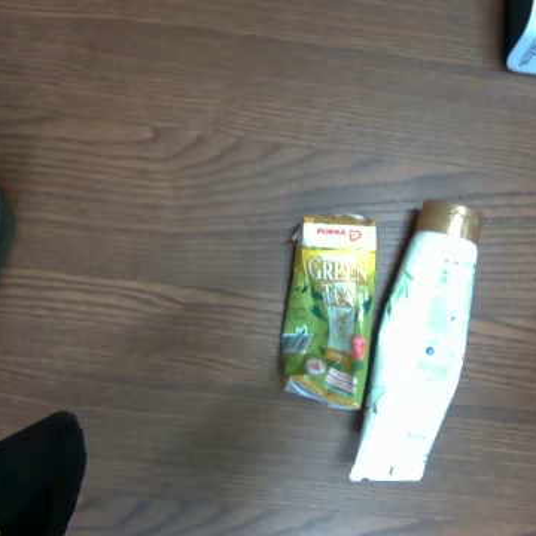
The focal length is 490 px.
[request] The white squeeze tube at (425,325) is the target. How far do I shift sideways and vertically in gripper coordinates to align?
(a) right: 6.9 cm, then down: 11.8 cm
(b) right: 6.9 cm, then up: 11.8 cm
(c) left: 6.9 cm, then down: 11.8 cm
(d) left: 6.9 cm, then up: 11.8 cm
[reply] a
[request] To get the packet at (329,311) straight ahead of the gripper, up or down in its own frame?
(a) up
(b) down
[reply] b
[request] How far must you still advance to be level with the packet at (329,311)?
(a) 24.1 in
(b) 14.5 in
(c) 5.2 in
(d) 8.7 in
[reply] d
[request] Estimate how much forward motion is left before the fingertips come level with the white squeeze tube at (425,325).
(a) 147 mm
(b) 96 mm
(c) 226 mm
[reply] c
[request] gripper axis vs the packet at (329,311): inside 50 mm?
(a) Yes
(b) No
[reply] b
